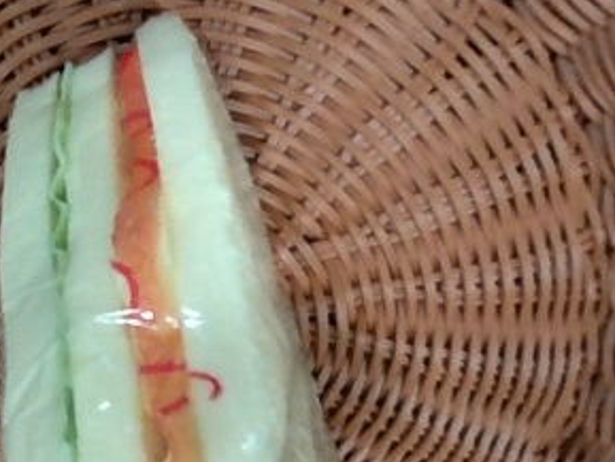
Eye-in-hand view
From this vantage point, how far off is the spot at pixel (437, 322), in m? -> The camera is 0.213 m from the spot at pixel (437, 322).
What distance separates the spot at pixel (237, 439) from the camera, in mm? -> It's 136 mm away.
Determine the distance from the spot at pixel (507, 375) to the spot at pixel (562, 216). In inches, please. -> About 1.7 in.
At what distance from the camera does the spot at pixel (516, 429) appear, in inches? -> Approximately 8.7 in.
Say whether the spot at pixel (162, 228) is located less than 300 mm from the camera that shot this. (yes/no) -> Yes
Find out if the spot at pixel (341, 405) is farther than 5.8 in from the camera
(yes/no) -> Yes
